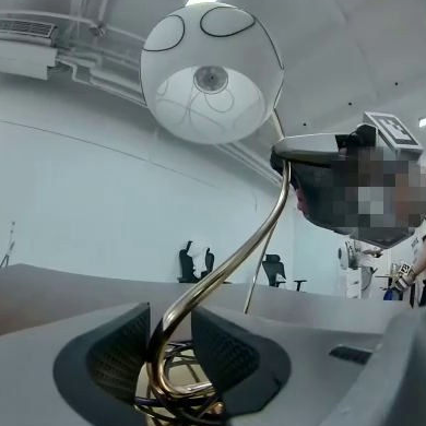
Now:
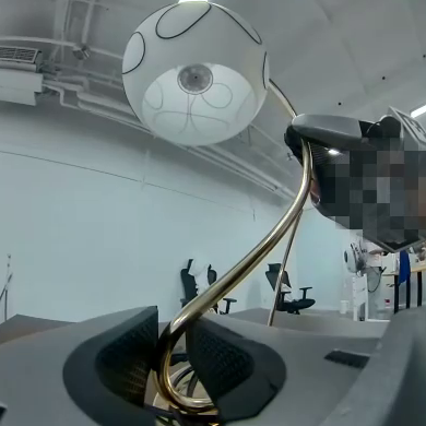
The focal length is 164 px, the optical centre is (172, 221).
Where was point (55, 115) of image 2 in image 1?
[66, 90]
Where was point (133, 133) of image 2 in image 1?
[142, 113]
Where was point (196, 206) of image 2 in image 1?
[199, 190]
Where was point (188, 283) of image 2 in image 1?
[186, 263]
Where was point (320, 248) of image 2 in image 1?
[317, 244]
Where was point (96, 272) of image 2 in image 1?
[97, 245]
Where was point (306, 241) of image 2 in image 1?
[304, 237]
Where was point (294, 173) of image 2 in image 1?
hidden
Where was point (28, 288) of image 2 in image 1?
[29, 257]
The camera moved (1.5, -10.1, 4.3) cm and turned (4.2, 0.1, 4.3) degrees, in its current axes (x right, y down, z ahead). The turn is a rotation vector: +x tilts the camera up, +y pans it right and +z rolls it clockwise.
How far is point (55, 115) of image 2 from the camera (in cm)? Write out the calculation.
Same point in image 1: (66, 90)
Lens distortion: too large to triangulate
Estimated depth ≈ 173.4 cm
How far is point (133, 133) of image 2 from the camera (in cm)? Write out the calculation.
Same point in image 1: (142, 113)
Lens distortion: too large to triangulate
Estimated depth ≈ 224.6 cm
